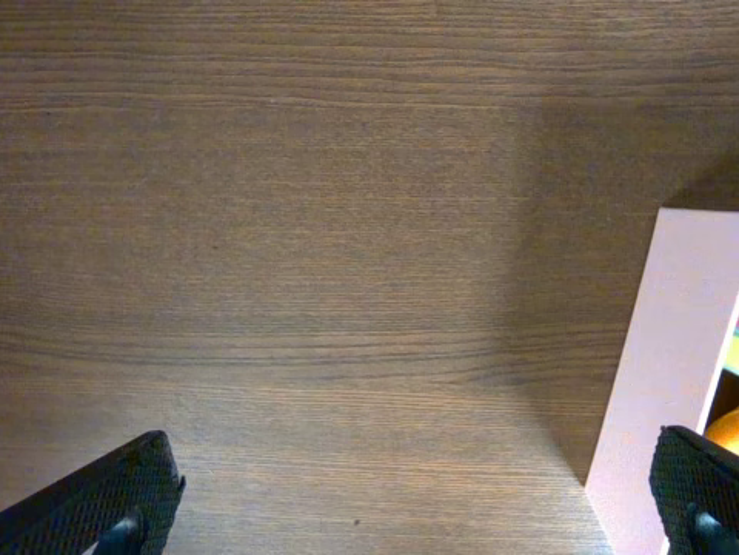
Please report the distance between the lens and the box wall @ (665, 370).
Somewhere near 23 cm.

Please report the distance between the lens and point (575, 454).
Somewhere near 31 cm.

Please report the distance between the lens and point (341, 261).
Somewhere near 32 cm.

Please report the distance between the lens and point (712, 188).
Somewhere near 27 cm.

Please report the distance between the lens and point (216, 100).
Somewhere near 31 cm.

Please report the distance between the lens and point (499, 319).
Somewhere near 30 cm.

